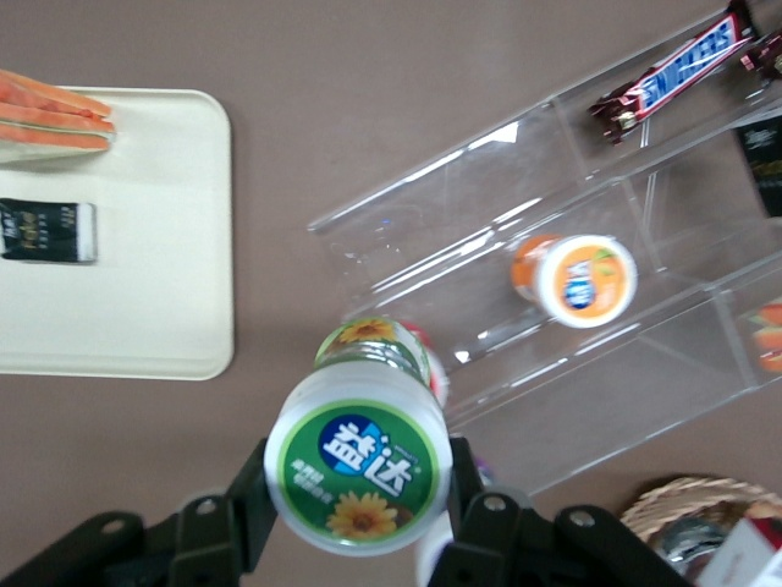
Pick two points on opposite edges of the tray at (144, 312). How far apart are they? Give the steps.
Physical size ~ 26.7 cm
Opposite edges: (116, 89), (116, 376)
Apparent size = 376 - 89 = 287 px
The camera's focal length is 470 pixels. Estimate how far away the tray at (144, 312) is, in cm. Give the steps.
Distance = focal length * physical size / apparent size = 470 * 26.7 / 287 = 43.7 cm
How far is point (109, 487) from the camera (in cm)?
47.1
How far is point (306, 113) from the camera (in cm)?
42.7
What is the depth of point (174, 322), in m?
0.45
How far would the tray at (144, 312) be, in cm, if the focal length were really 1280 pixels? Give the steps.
Distance = focal length * physical size / apparent size = 1280 * 26.7 / 287 = 119.1 cm
